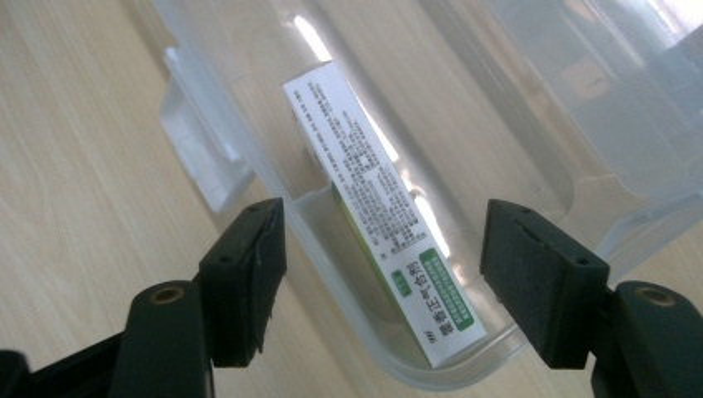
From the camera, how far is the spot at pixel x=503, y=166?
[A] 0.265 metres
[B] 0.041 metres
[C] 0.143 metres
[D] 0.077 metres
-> [A] 0.265 metres
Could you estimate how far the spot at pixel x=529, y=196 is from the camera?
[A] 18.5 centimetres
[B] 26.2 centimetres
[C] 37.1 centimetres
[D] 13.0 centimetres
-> [B] 26.2 centimetres
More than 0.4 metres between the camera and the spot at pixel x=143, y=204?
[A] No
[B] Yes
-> [A] No
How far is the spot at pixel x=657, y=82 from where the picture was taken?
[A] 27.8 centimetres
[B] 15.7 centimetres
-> [A] 27.8 centimetres
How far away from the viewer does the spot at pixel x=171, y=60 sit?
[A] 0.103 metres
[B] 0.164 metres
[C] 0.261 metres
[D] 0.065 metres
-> [B] 0.164 metres
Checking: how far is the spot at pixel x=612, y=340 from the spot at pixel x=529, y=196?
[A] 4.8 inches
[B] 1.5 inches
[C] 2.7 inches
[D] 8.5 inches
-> [D] 8.5 inches
